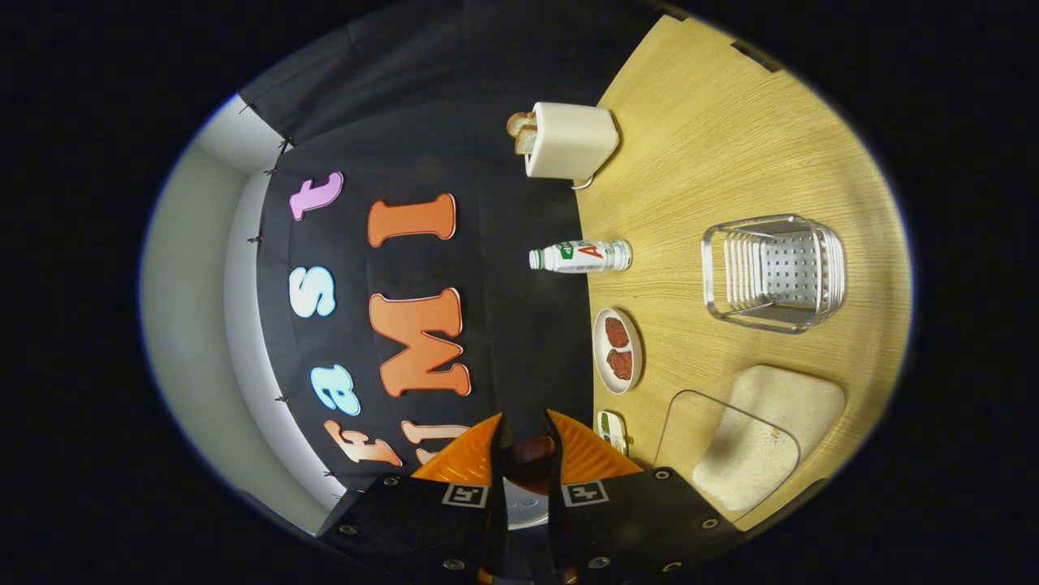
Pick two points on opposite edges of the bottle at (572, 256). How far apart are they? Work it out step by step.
Physical span ≈ 17.5 cm
Edges: (528, 257), (631, 255)
Span in the image = √((631 − 528)² + (257 − 255)²) = 103 px
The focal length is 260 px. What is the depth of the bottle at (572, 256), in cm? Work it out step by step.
Depth = focal length × physical span / span in the image = 260 × 17.5 / 103 = 44.2 cm
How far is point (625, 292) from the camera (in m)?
0.476
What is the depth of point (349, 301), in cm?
73.7
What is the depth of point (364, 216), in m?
0.729
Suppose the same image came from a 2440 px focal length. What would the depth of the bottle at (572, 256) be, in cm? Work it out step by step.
Depth = focal length × physical span / span in the image = 2440 × 17.5 / 103 = 414.6 cm
